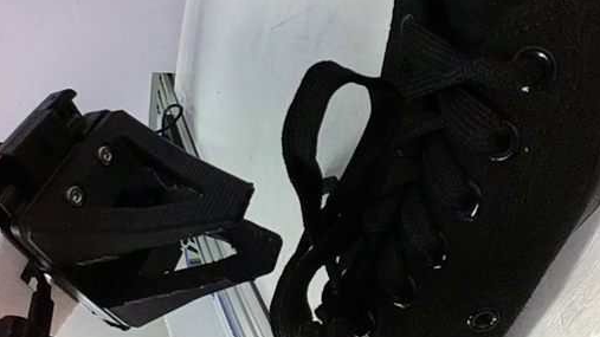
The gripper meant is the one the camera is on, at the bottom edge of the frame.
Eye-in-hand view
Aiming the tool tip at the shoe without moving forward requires 4 cm to the right and 6 cm up.
